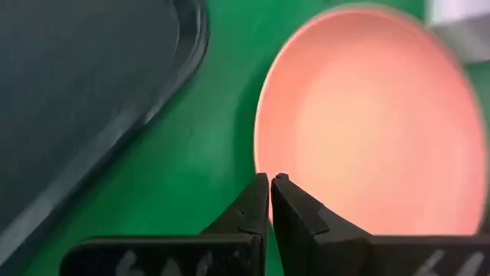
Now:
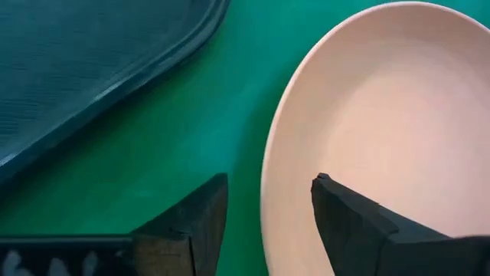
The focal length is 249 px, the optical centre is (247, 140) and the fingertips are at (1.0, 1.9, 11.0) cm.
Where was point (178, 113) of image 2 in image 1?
[182, 123]
